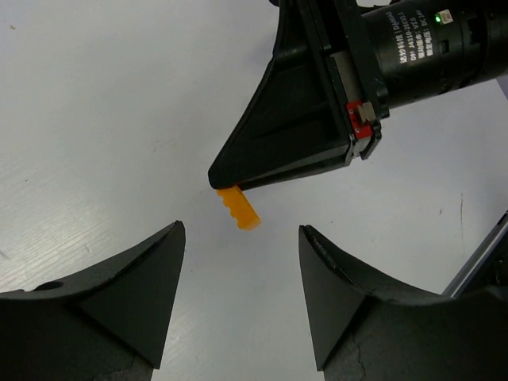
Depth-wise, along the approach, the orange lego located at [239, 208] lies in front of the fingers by 3.0 cm.
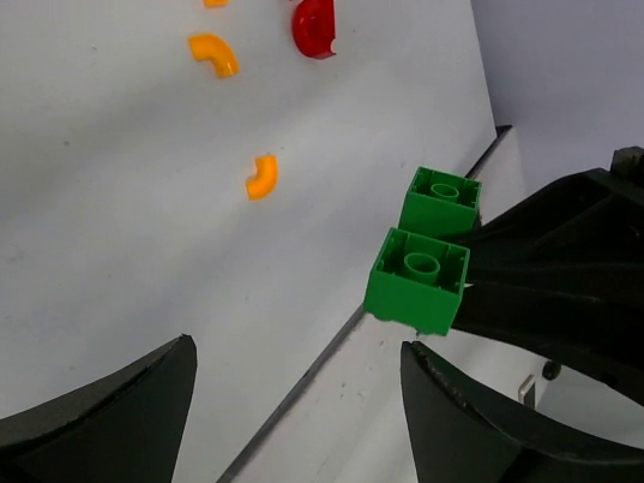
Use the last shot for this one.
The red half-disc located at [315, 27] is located 36.8 cm from the end effector's fingertips.
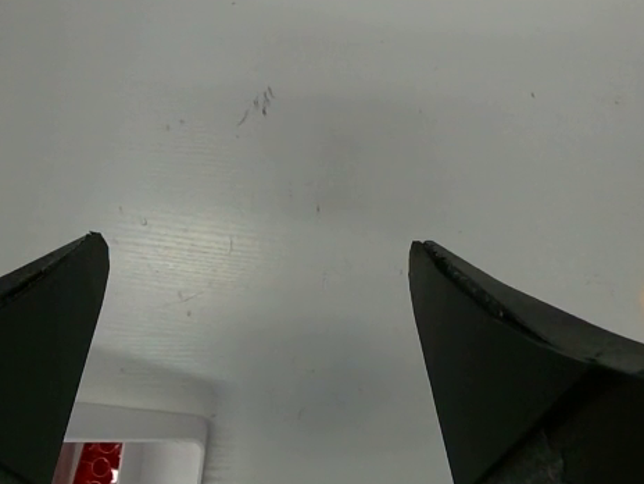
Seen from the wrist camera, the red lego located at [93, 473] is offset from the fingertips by 12.0 cm to the left.
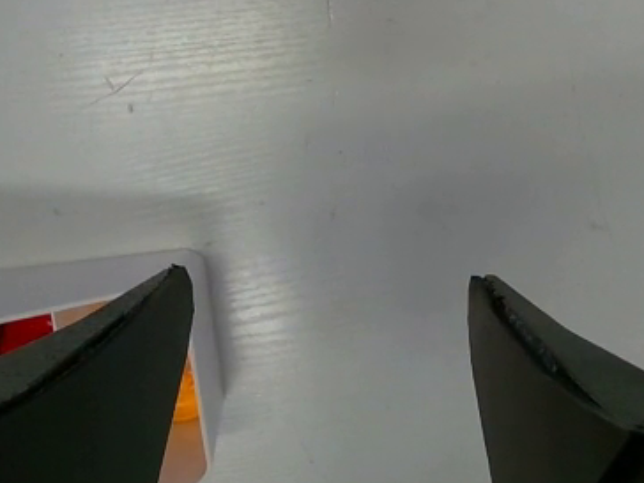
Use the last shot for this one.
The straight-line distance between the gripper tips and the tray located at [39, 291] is 20.2 cm.
